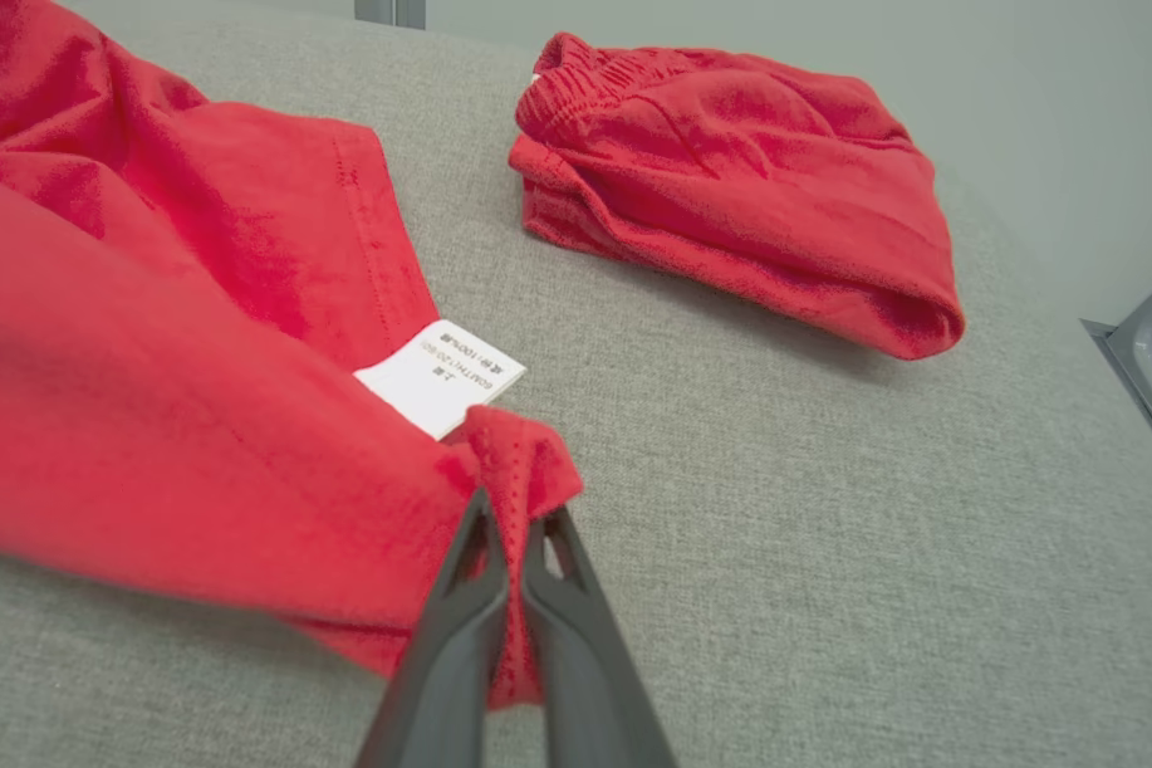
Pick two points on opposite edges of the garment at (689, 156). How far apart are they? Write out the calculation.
True size ≈ 14.2 cm
Opposite edges: (520, 100), (949, 242)
Apparent size = √((949 - 520)² + (242 - 100)²) = 452 px
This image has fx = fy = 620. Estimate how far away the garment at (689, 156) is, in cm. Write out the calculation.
Depth = focal length · true size / apparent size = 620 · 14.2 / 452 = 19.5 cm
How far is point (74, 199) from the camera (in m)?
0.176
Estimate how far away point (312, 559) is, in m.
0.125
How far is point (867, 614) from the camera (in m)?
0.154
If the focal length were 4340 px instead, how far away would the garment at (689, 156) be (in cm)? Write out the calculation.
Depth = focal length · true size / apparent size = 4340 · 14.2 / 452 = 136.3 cm
